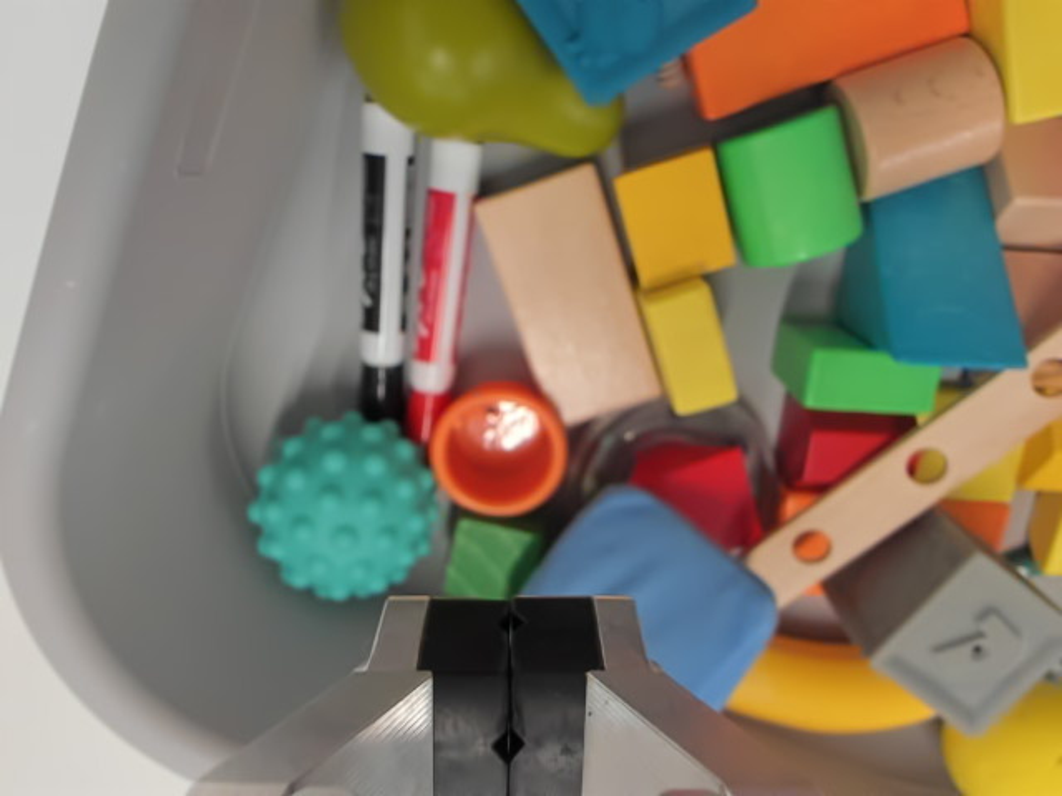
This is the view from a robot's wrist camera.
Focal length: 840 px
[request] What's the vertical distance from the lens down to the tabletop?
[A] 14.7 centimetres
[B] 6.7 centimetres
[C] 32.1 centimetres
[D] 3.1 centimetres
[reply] C
